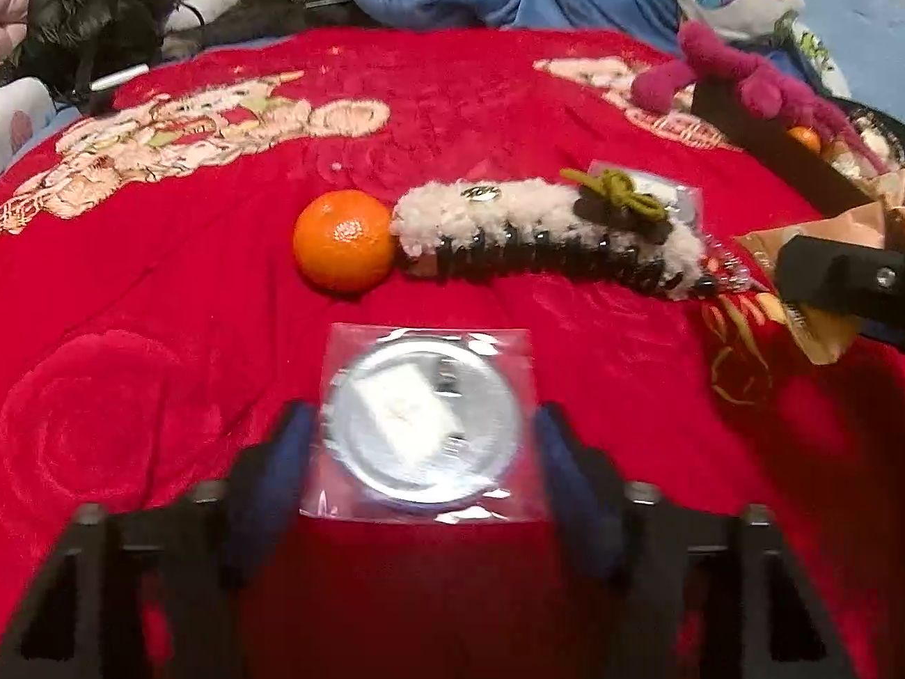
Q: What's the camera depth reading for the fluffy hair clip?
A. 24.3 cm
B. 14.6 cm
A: B
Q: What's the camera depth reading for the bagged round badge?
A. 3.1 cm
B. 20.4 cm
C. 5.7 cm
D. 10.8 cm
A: D
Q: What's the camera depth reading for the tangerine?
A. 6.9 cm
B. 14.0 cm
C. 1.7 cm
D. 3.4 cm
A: B
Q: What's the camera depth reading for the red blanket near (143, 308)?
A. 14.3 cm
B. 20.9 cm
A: A
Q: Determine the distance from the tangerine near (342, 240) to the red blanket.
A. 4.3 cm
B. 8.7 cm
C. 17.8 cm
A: B
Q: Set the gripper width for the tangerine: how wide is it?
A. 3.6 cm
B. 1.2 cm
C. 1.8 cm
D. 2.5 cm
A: A
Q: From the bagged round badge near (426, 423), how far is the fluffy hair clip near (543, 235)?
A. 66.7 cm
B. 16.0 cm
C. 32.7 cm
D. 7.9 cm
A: D
